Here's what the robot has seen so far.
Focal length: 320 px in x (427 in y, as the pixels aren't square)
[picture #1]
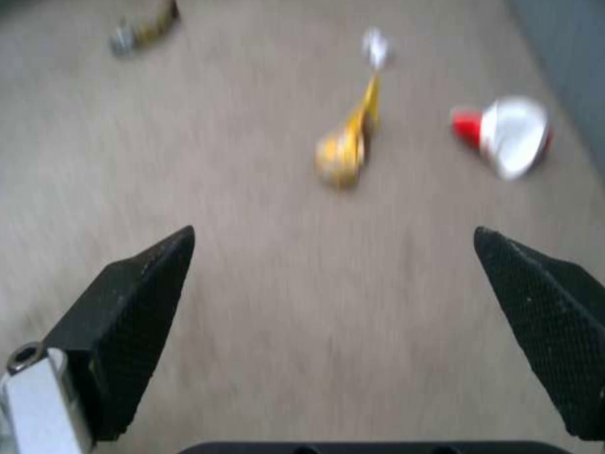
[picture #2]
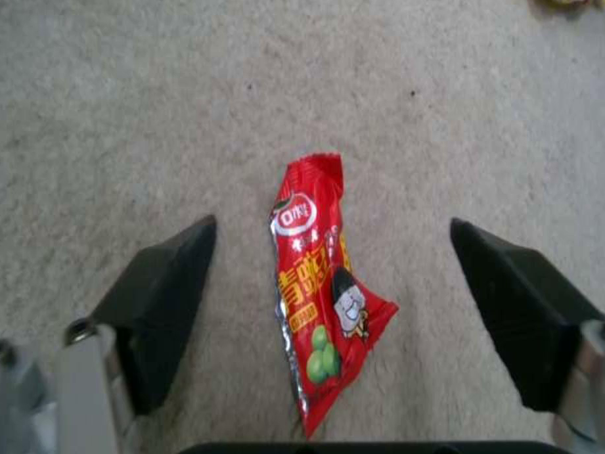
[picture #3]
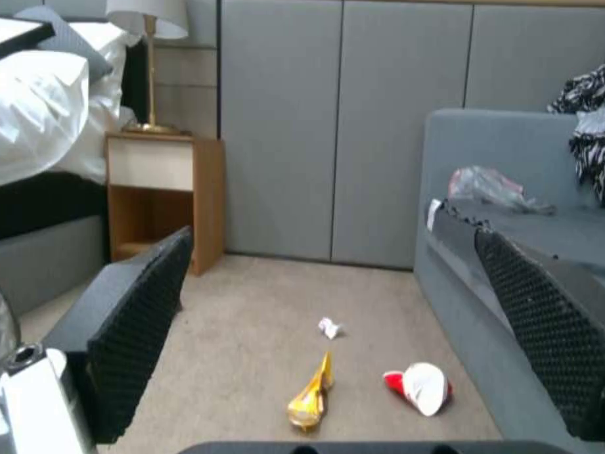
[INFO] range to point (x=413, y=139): 150.0 cm.
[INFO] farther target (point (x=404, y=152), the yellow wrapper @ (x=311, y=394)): Point (x=404, y=152).
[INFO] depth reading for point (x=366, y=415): 68.8 cm.
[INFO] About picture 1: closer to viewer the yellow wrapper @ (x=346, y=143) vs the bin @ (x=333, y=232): The bin.
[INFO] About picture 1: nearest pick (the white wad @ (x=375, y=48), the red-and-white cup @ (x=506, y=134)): The red-and-white cup.
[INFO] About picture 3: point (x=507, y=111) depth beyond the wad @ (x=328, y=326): 29.4 cm.
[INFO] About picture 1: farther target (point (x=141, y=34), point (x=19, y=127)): Point (x=141, y=34).
